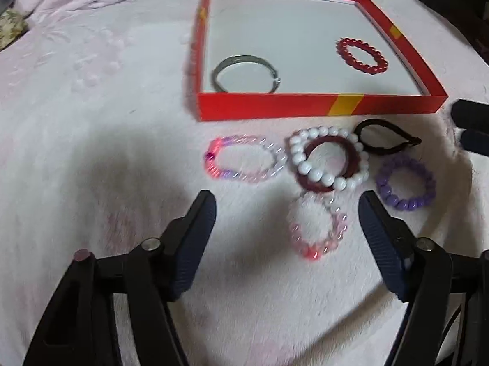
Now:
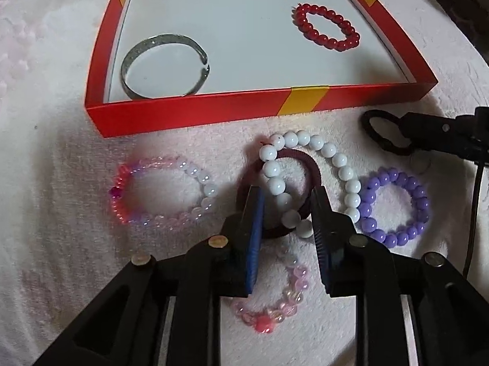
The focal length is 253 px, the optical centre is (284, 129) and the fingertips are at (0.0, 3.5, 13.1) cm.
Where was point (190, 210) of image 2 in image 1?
[266, 171]
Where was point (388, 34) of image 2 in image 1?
[411, 62]
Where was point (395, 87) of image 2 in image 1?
[416, 99]
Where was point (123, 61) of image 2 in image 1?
[213, 70]
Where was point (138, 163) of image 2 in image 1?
[228, 139]
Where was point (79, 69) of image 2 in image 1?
[170, 74]
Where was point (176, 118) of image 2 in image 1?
[257, 109]
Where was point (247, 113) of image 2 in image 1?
[306, 111]
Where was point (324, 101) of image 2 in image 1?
[360, 105]
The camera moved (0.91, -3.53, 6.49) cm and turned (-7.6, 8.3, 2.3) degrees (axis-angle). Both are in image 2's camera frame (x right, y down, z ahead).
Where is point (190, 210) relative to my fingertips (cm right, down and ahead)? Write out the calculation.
In image 1: (266, 171)
Lens distortion: too large to triangulate
Estimated depth ≈ 12.2 cm
Right of the camera ≈ -5.0 cm
Down from the camera ≈ 4.3 cm
Offset = (right, down, depth) − fingertips = (-5.0, 4.3, 12.2) − (0.0, 3.5, 13.1) = (-5.0, 0.8, -0.9) cm
Would closing now pinch that exact spot? maybe
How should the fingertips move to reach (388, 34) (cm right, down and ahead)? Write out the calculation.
In image 1: (411, 62)
Lens distortion: too large to triangulate
Estimated depth ≈ 24.3 cm
Right of the camera ≈ 11.3 cm
Down from the camera ≈ -10.3 cm
Offset = (right, down, depth) − fingertips = (11.3, -10.3, 24.3) − (0.0, 3.5, 13.1) = (11.3, -13.8, 11.2) cm
Would closing now pinch that exact spot? no
